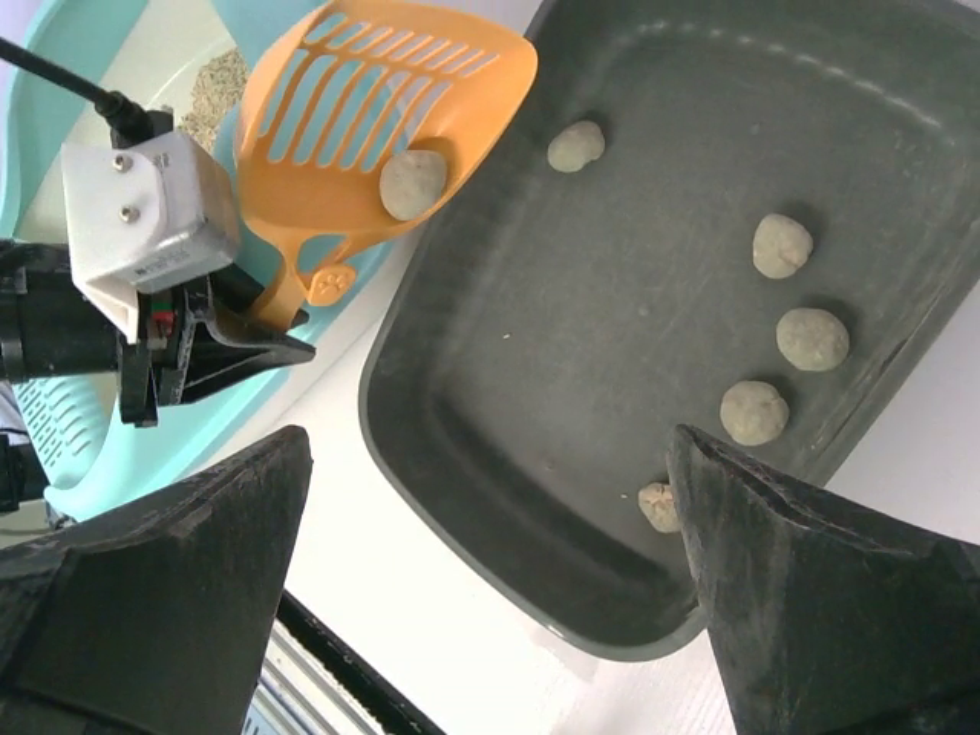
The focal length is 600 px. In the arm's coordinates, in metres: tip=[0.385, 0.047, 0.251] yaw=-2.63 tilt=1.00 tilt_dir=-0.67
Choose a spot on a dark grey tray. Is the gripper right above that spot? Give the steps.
Dark grey tray: pixel (506, 398)
Going straight down, the gripper lands at: (691, 394)
Gap right in the image ≈ -0.124 m
Gap up in the image ≈ -0.006 m
Image right, in the arm's axes = (cos(yaw), sin(yaw)) = (cos(-2.63), sin(-2.63)) = (-0.872, -0.490)
Image up, in the arm's axes = (-sin(yaw), cos(yaw)) = (0.490, -0.872)
Move = gap right × image right + gap up × image up = -0.124 × (-0.872, -0.490) + (-0.006) × (0.490, -0.872) = (0.105, 0.066) m
Goal = tip + move = (0.385, 0.047) + (0.105, 0.066) = (0.490, 0.113) m
Distance to move = √(0.105² + 0.066²) = 0.124 m
Lined up (within 0.02 m)? 0.124 ≥ 0.02, so no
